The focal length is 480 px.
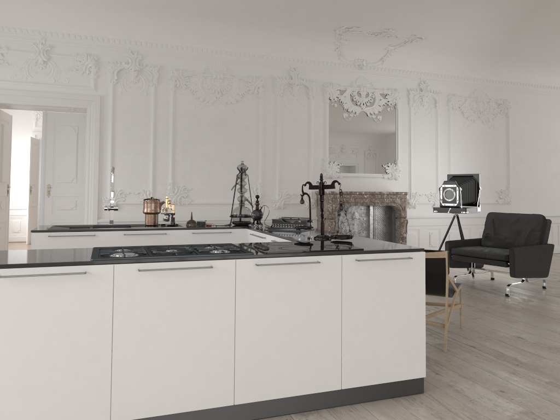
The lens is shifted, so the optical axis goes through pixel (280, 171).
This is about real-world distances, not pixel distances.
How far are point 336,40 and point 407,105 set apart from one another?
1.86 meters

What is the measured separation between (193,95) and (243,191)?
10.2 ft

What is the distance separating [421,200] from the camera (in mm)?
8898

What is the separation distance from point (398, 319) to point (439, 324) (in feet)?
3.62

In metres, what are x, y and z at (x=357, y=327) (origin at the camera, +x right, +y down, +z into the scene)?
(0.45, 0.91, 2.82)

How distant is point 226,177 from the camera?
7.67 metres

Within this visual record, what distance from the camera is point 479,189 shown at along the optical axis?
23.7 ft

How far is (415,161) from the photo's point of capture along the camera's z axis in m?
8.88

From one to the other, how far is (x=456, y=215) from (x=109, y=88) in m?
5.48

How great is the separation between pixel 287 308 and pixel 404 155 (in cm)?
660

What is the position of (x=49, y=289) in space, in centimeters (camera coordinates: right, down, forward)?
(-109, 56, 228)

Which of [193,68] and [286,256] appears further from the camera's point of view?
[193,68]

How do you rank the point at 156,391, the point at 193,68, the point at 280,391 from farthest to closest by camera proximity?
1. the point at 193,68
2. the point at 280,391
3. the point at 156,391

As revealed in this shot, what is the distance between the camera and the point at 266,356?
262 cm

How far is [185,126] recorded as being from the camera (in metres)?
7.47

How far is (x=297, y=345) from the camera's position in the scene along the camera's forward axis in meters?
2.69

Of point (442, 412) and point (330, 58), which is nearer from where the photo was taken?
point (442, 412)

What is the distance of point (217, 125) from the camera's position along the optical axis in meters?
7.65

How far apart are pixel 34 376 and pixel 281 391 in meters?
1.24

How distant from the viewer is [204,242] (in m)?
4.58

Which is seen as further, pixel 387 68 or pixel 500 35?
pixel 387 68

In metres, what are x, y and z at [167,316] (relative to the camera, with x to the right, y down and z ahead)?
(-0.57, 0.74, 2.46)

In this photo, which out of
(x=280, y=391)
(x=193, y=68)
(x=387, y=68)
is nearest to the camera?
(x=280, y=391)
